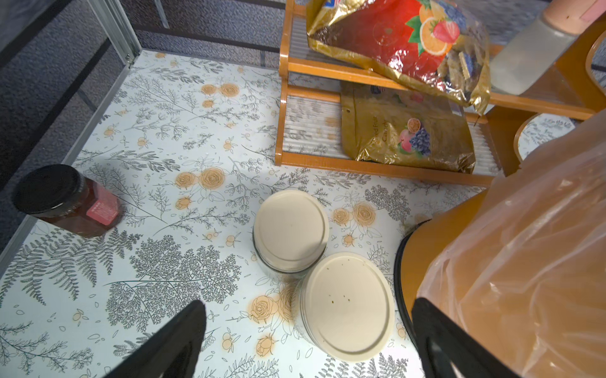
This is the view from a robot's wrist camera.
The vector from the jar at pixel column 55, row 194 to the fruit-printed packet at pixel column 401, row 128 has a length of 48.3 cm.
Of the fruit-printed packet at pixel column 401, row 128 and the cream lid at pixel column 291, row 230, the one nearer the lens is the cream lid.
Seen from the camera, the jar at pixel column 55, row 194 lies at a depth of 22.1 cm.
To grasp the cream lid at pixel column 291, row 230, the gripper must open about 7.6 cm.
